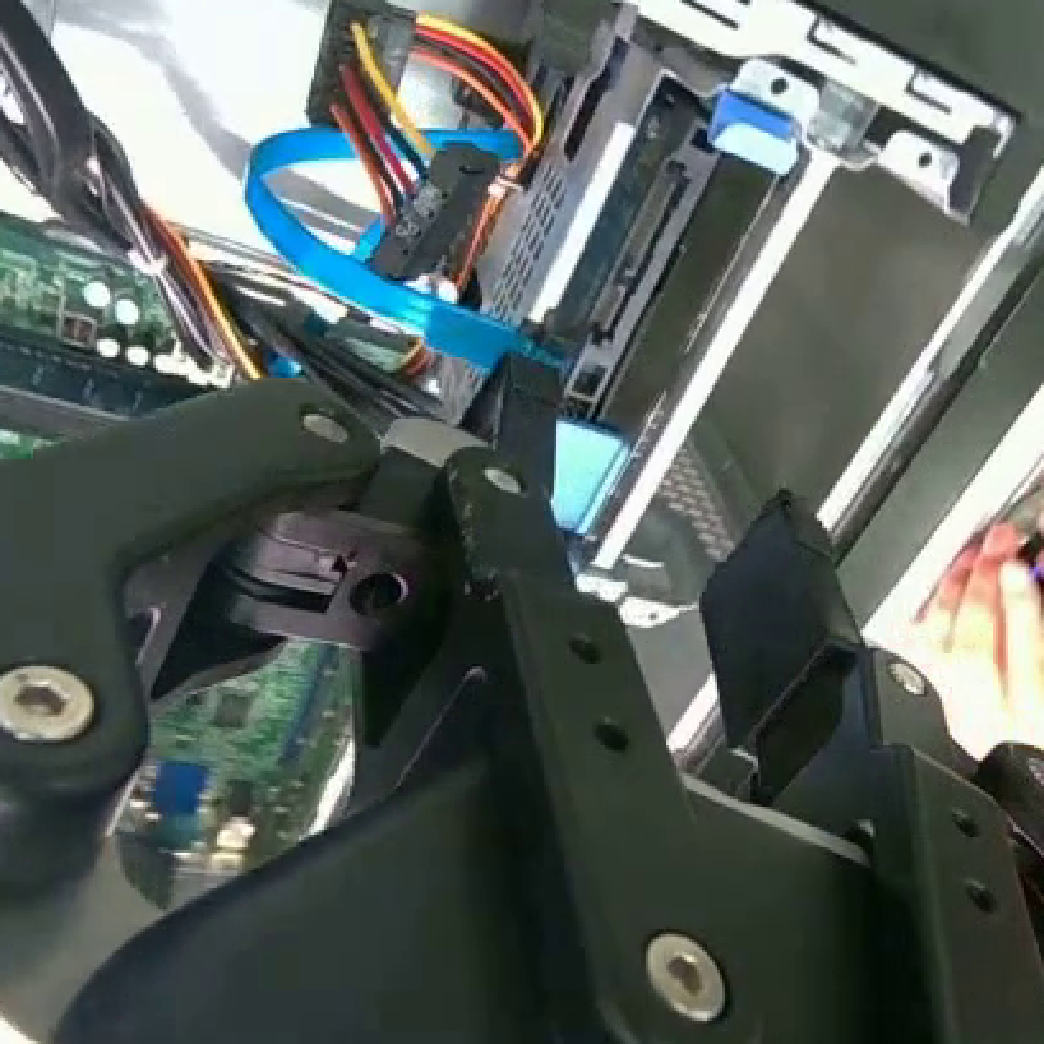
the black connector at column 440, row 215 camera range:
16.1 cm
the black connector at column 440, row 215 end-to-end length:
2.4 cm
